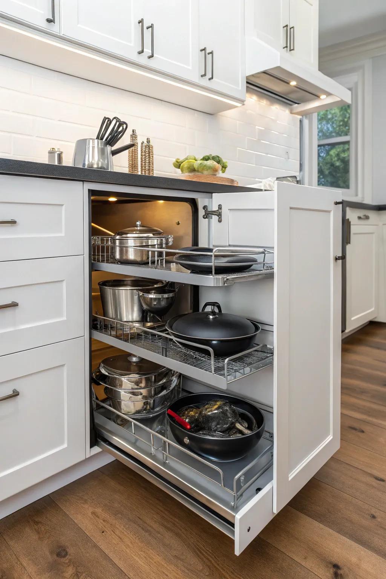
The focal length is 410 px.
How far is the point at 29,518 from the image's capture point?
119 centimetres

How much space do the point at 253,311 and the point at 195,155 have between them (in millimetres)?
1323

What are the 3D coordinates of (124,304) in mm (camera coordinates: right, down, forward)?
(-230, 49, 1399)

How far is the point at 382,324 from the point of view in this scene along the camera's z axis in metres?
3.52

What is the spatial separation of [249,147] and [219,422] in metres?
2.00

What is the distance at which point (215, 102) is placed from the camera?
219 centimetres

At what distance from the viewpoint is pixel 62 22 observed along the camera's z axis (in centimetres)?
144

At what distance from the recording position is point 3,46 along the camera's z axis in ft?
4.86

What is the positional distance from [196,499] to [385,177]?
3710 millimetres

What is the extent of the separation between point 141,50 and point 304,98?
153 centimetres

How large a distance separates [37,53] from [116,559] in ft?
5.53

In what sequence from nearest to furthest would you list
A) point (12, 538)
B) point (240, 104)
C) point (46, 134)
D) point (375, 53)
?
point (12, 538)
point (46, 134)
point (240, 104)
point (375, 53)

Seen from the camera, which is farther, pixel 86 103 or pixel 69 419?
pixel 86 103

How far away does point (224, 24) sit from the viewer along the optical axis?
2078mm

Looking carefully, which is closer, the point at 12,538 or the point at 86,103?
the point at 12,538

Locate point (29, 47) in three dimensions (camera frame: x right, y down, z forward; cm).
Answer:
(-59, -87, 149)

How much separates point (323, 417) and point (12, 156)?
1.46 metres

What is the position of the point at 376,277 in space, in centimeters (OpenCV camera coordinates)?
(153, -10, 345)

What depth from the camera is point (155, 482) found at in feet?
3.67

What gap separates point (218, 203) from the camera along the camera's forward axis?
140cm

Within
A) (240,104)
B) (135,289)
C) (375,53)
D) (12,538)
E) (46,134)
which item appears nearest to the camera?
(12,538)

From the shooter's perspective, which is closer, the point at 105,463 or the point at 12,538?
the point at 12,538

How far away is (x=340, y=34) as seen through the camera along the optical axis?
12.0 ft
